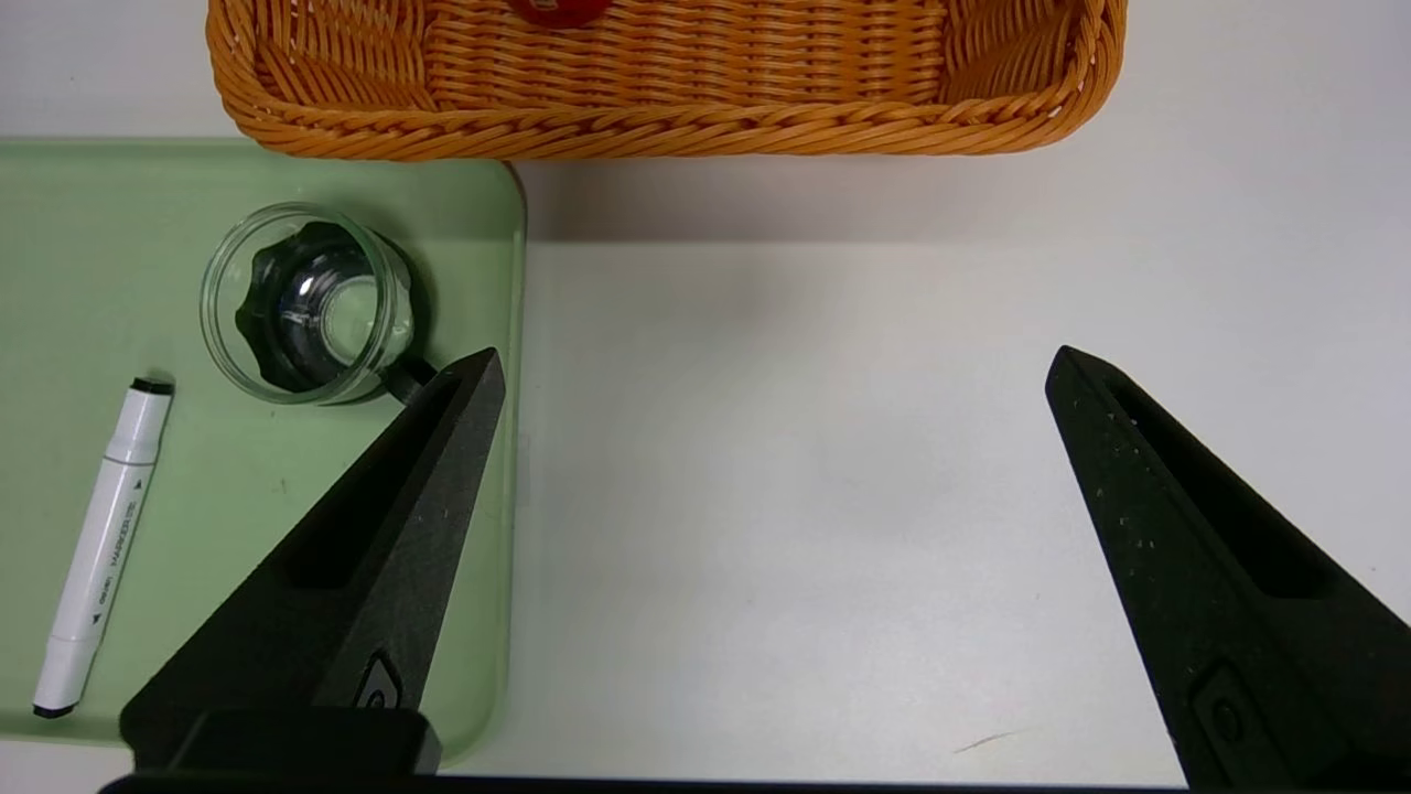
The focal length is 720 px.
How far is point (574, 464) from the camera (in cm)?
31.3
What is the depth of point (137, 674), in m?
0.316
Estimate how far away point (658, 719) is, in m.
0.300
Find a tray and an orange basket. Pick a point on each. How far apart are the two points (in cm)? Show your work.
Tray: pixel (119, 211), depth ~ 33.5 cm
Orange basket: pixel (355, 78), depth ~ 27.9 cm
Difference across the image ~ 14.4 cm
Depth difference = 33.5 - 27.9 = 5.6 cm
Total distance = sqrt(difference across the image**2 + depth difference**2) = sqrt(14.4**2 + 5.6**2) = 15.5 cm
